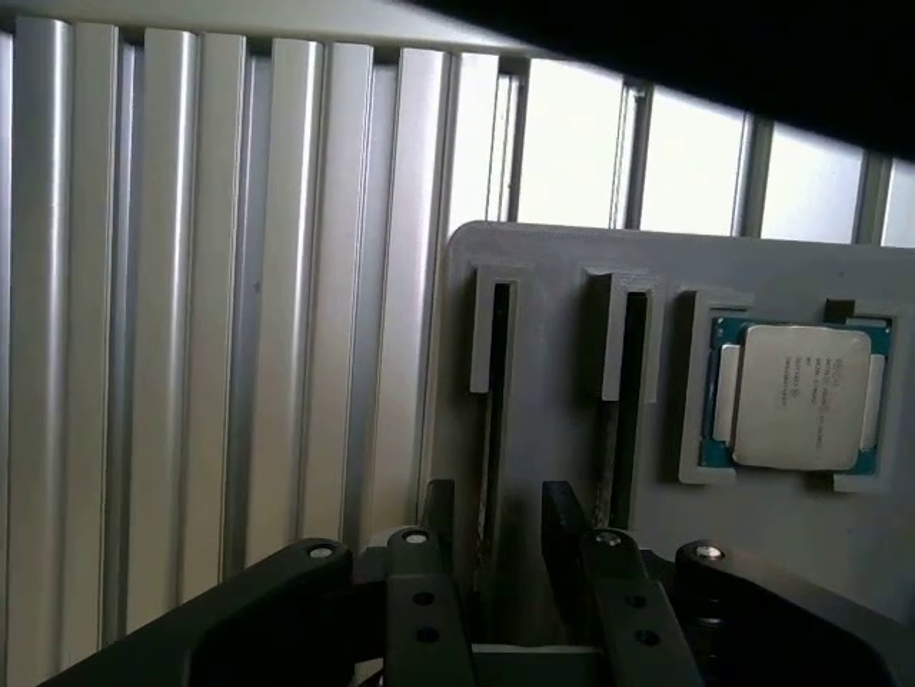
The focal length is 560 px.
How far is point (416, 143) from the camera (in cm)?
18.0
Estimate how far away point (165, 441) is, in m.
0.19
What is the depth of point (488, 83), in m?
0.18
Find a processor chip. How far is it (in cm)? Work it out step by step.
Position in the image: (802, 379)
Edges: (791, 468), (810, 327)
Apparent span = sqrt((810 - 791)^2 + (468 - 327)^2) = 142 px
Real span ≈ 4.2 cm
Depth = focal length * real span / apparent span = 560 * 4.2 / 142 = 16.6 cm
